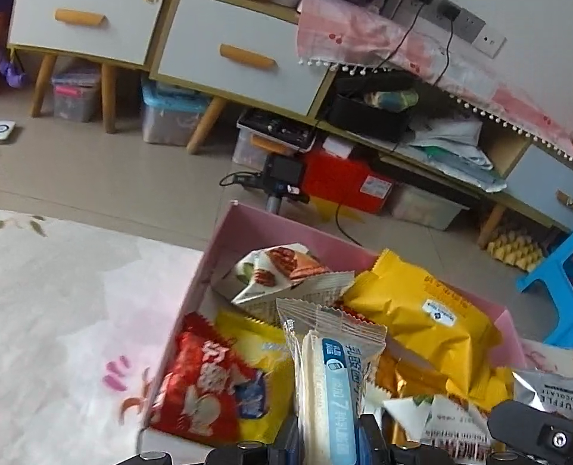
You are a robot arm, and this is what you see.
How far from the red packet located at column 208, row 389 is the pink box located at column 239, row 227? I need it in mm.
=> Roughly 156 millimeters in a straight line.
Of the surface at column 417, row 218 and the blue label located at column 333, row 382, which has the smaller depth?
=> The blue label located at column 333, row 382 is closer to the camera.
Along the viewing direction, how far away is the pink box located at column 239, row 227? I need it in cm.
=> Close to 33.0 centimeters.
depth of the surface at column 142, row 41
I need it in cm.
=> Maybe 88.6 centimeters.
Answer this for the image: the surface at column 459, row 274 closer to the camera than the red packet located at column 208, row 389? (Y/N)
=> N
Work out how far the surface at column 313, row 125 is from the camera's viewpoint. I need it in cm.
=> It's about 108.3 centimeters away.
